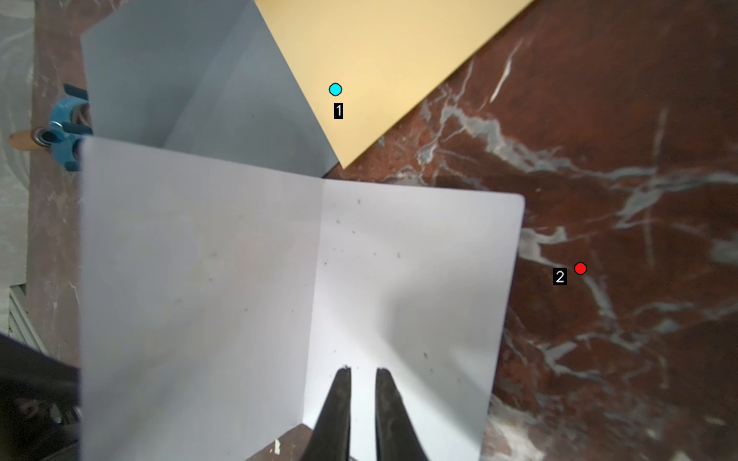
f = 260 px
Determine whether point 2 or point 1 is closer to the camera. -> point 2
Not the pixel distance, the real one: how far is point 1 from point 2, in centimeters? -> roughly 12.0 centimeters
